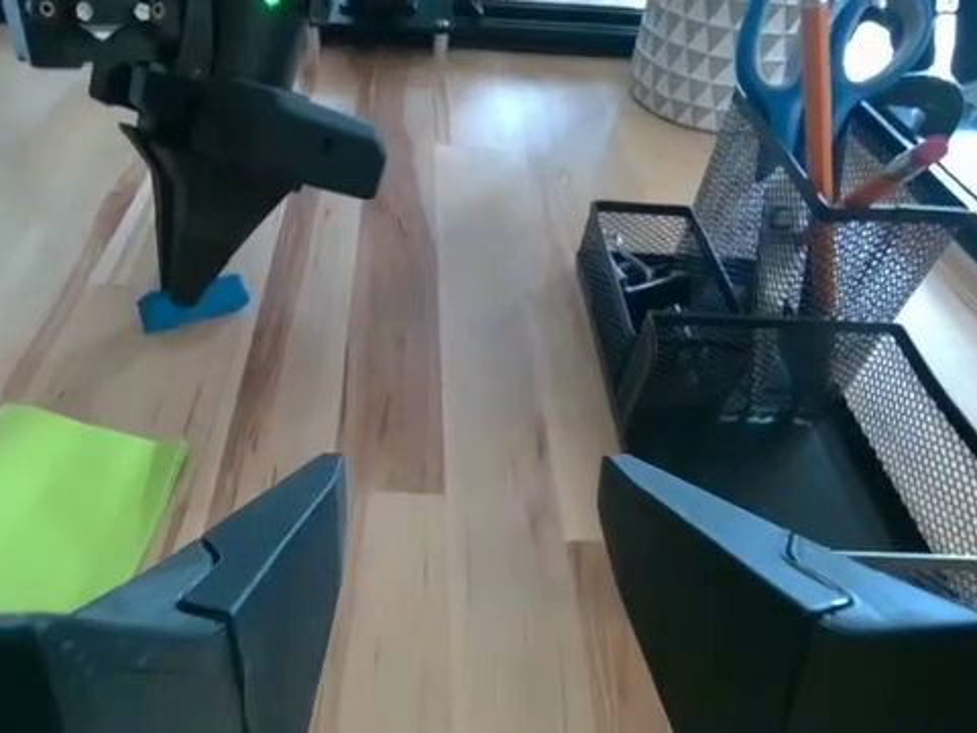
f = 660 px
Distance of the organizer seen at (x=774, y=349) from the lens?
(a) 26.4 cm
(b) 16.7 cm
a
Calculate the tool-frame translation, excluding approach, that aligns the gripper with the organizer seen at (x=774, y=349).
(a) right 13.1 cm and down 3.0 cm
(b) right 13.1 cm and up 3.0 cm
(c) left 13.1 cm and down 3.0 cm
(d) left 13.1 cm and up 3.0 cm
a
